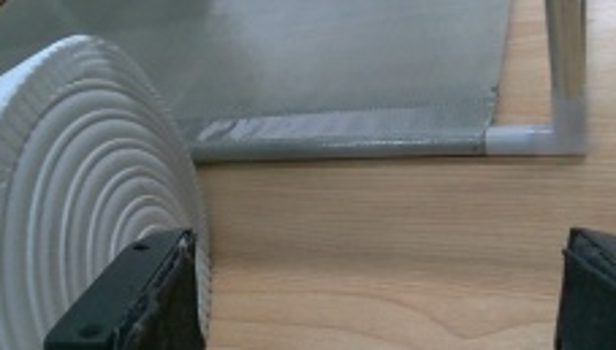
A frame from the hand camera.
* **the spot at <223, 302> vs the spot at <611, 14> closest:** The spot at <223, 302>
* **the spot at <286, 126> depth (from camera):** 10.9 inches
* **nearest pick (the spot at <226, 9>, the spot at <158, 107>):** The spot at <158, 107>
* **camera range to the spot at <20, 269>:** 5.4 inches
* **the spot at <603, 316> depth (from camera):** 3.3 inches
* **measured distance the spot at <158, 107> to the spot at <603, 316>:** 7.2 inches
